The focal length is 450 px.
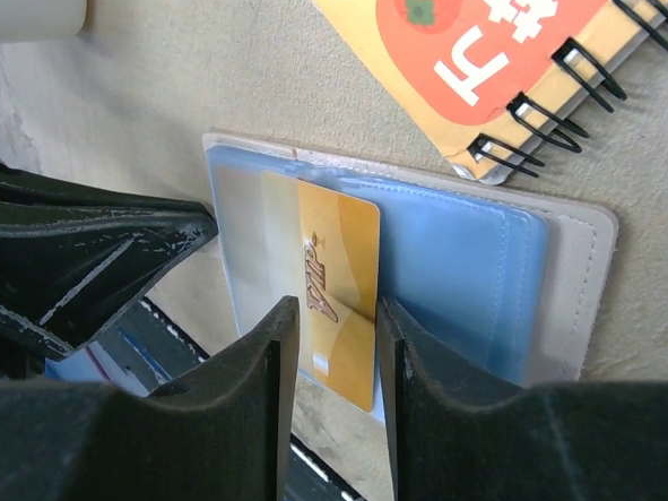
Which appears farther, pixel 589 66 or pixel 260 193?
pixel 260 193

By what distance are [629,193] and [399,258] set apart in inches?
2.50

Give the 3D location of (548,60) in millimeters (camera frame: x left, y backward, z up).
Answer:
(-41, -84, 36)

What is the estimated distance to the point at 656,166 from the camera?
8.8 cm

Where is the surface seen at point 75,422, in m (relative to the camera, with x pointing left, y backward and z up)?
(0.019, -0.033, -0.013)

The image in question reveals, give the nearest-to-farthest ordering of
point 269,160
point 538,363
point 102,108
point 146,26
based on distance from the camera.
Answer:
point 538,363
point 269,160
point 146,26
point 102,108

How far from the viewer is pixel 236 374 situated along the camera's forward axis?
0.267 ft

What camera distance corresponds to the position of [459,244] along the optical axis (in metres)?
0.122

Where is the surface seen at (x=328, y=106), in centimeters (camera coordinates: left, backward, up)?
(0.2, -14.2, 4.6)

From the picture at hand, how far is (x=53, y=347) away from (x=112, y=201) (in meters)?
0.065

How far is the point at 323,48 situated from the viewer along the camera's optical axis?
13.5 centimetres

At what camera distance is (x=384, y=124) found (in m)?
0.130

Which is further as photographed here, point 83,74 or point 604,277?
point 83,74

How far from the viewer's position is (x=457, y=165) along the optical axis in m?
0.104

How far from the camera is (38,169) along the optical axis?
1.314ft

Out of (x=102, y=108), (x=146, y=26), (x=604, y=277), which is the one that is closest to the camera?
(x=604, y=277)

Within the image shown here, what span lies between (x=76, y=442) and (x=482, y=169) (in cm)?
9.2

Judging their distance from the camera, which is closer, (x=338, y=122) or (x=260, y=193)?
(x=338, y=122)

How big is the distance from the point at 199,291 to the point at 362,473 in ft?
0.441

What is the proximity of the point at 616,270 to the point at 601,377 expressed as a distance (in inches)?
1.21

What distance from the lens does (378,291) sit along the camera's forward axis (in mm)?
149

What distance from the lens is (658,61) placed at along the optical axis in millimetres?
82
